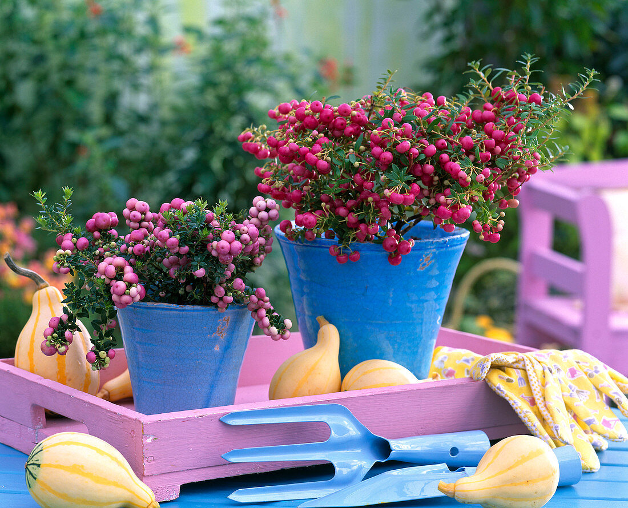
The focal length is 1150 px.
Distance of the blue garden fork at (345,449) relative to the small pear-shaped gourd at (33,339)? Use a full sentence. The blue garden fork at (345,449) lies at a distance from the small pear-shaped gourd at (33,339) of about 305 mm.
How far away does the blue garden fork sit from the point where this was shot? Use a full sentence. From the look of it, the blue garden fork is 970 mm from the camera.
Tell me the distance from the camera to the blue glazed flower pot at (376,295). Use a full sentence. The blue glazed flower pot at (376,295) appears at a camera distance of 1071 mm.
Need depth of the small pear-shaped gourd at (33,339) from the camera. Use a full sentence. From where the picture was taken, the small pear-shaped gourd at (33,339) is about 1049 mm away.
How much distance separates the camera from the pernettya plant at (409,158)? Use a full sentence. From the lens, the pernettya plant at (409,158) is about 1004 mm away.
